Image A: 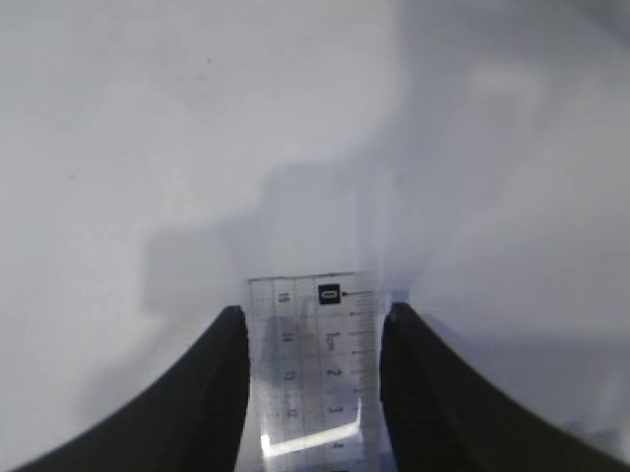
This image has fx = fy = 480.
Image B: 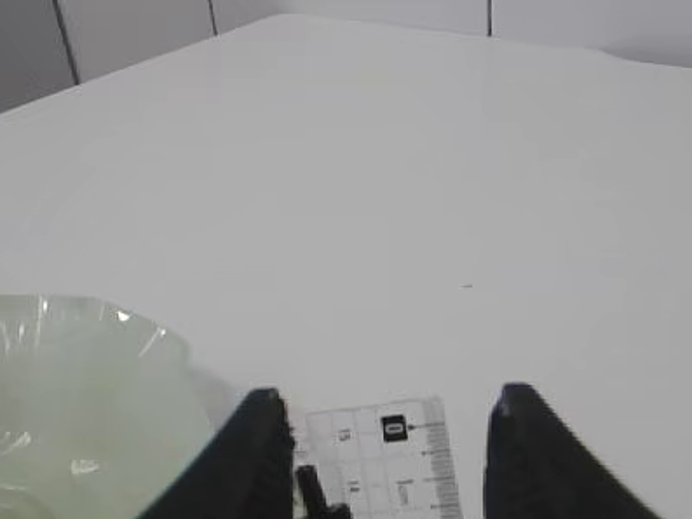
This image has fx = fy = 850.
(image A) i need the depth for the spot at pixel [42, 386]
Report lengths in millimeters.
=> 139 mm
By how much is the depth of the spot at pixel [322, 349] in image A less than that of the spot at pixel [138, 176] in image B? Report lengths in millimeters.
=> 506 mm
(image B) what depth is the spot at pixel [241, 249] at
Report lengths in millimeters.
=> 525 mm
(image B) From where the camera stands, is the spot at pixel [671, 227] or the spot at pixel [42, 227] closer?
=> the spot at pixel [671, 227]
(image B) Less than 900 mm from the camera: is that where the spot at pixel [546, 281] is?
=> yep
